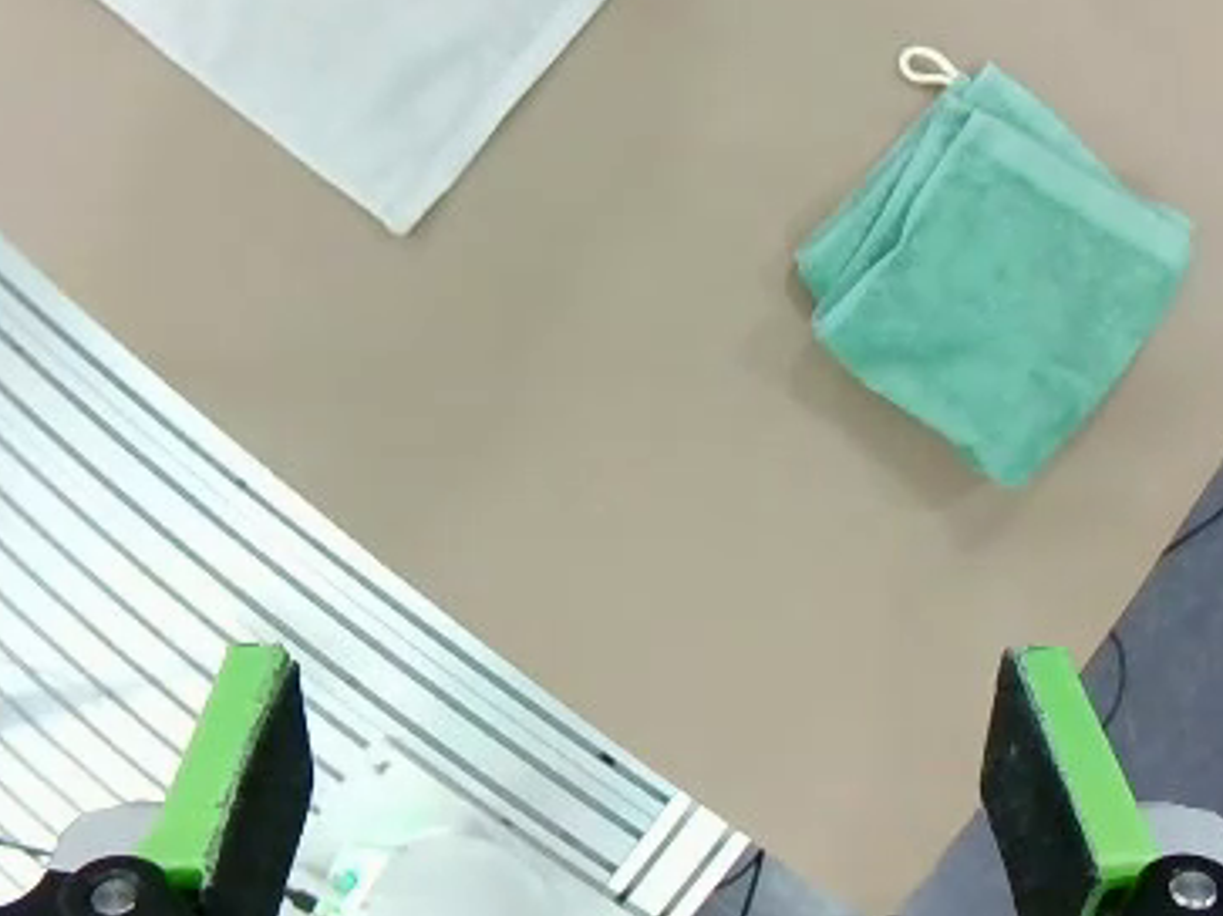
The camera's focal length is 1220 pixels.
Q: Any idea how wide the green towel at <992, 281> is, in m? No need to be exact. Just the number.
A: 0.17
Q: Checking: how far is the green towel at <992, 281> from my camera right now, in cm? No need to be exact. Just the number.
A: 64
